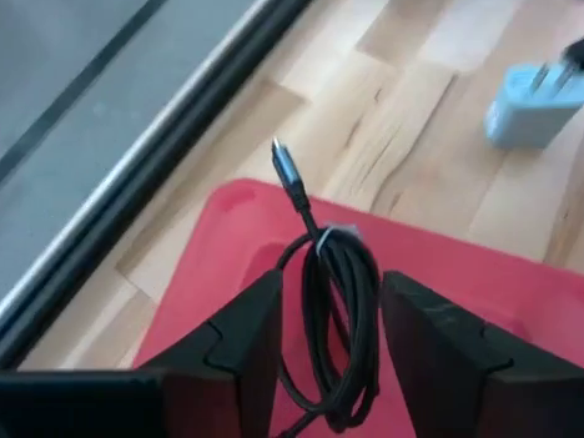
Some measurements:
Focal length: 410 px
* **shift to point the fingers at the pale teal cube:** right by 12 cm, up by 4 cm
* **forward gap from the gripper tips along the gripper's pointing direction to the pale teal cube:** 13 cm
